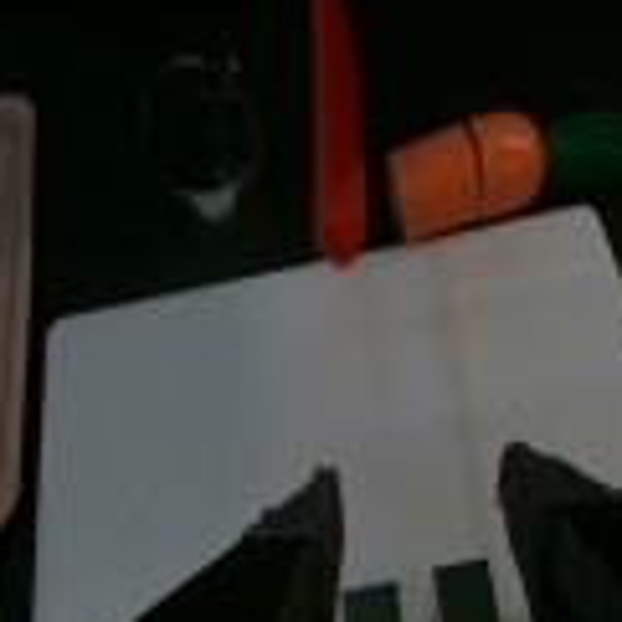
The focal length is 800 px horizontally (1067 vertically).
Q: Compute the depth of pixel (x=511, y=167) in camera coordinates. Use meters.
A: 0.382 m
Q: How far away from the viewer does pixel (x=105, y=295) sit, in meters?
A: 0.409 m
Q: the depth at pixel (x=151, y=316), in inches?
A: 15.5 in
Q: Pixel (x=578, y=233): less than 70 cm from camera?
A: yes
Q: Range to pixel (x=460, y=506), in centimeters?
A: 31.9 cm
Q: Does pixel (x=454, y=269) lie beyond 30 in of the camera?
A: no
